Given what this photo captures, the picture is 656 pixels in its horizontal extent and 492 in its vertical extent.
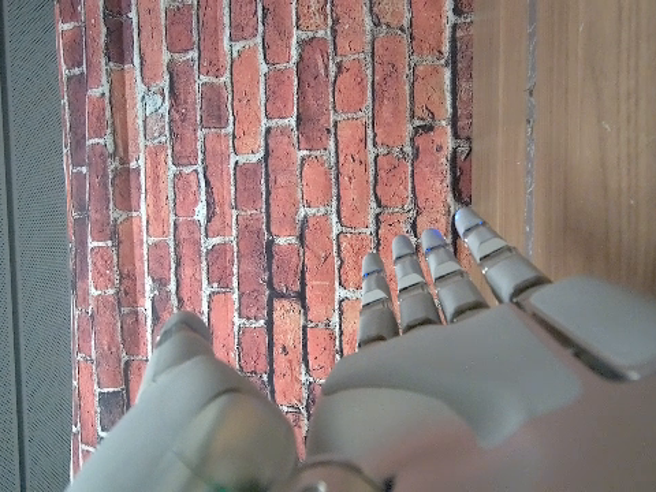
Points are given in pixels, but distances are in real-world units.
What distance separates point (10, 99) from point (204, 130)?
43.11 inches

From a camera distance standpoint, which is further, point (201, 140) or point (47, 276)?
point (47, 276)

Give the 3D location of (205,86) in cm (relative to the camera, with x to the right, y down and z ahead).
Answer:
(-23.4, -28.5, 63.2)

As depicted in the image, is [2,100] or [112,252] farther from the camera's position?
[2,100]

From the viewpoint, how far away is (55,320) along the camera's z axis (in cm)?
127.5

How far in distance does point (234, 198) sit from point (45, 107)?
121.4 centimetres

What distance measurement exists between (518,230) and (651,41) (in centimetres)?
17.4

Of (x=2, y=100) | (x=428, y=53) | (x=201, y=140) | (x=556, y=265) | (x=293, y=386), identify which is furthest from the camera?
(x=2, y=100)

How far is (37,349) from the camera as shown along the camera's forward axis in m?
1.230

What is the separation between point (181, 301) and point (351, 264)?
0.361 meters

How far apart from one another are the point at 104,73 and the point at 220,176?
1.081 ft

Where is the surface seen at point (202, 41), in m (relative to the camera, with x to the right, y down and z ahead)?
(-0.239, -0.366, 0.634)

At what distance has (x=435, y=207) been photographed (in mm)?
510

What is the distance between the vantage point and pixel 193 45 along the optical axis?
2.101 feet

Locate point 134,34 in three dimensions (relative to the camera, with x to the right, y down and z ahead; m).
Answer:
(-0.390, -0.397, 0.682)

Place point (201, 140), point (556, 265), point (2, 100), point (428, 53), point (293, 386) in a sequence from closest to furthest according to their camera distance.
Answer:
point (556, 265) → point (428, 53) → point (293, 386) → point (201, 140) → point (2, 100)

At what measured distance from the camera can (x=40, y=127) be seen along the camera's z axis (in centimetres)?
129.6

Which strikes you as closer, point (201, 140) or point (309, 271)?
point (309, 271)

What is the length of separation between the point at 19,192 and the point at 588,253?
1645mm

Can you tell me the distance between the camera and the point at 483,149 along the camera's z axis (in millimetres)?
413

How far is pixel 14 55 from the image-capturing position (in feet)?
4.103

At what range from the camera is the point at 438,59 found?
1.672ft

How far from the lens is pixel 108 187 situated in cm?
69.0
